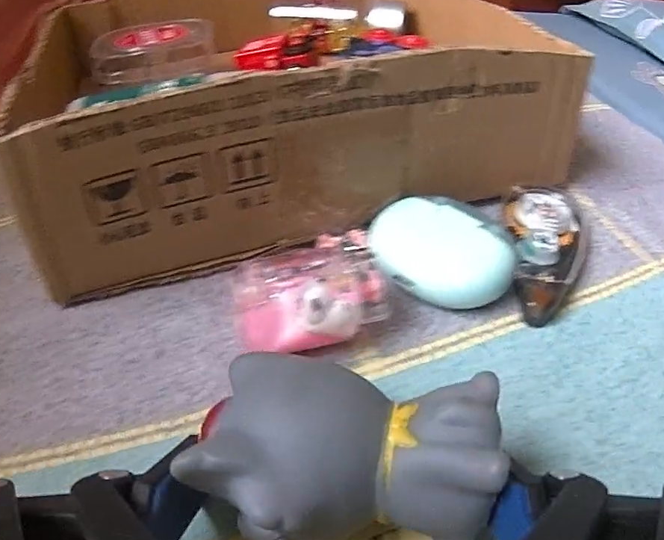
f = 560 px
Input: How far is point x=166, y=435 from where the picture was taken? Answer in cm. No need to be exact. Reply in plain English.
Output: Close to 16 cm.
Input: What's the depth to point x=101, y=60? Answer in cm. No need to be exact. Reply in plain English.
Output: 28 cm from the camera.
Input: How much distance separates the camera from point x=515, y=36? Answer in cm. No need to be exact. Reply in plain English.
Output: Around 27 cm.
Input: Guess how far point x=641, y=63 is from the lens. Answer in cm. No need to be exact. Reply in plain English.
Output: 82 cm from the camera.
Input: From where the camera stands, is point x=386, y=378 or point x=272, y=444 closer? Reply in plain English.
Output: Point x=272, y=444 is nearer the lens.
